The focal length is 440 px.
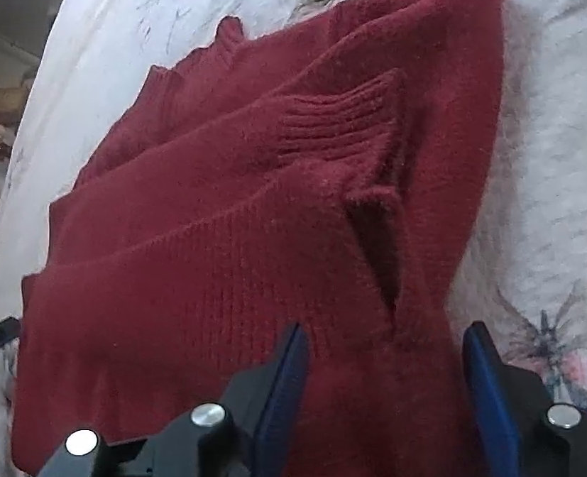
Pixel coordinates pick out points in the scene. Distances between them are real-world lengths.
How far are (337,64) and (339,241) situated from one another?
8.3cm

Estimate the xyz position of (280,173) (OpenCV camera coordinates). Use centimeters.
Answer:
(-0.5, -2.5, 16.7)

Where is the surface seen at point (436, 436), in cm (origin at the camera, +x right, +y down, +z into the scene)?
(3.9, 5.8, 11.2)

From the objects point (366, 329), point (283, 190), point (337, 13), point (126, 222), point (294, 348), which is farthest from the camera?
point (126, 222)

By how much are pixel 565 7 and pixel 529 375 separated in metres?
0.13

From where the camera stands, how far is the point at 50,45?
2.993 ft

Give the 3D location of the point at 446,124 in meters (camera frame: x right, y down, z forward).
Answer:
(0.050, -0.039, 0.136)

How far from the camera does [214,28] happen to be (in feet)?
1.09

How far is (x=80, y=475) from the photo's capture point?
65 mm

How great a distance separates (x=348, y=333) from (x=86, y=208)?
0.30 meters

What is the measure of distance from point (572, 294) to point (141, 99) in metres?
0.37

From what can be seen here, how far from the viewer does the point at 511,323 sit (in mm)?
114

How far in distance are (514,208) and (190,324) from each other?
0.14 meters

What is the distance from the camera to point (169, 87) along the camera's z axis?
1.073ft

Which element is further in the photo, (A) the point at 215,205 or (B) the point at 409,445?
(A) the point at 215,205

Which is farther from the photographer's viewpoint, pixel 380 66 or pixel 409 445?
pixel 380 66

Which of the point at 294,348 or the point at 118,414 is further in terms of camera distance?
the point at 118,414

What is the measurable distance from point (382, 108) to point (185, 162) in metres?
0.14

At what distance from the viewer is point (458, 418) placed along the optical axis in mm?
110

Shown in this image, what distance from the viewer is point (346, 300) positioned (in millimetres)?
138

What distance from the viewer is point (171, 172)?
261 mm

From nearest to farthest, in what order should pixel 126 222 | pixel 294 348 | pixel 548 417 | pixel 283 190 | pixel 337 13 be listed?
pixel 548 417, pixel 294 348, pixel 283 190, pixel 337 13, pixel 126 222

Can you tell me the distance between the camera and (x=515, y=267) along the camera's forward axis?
0.12 metres
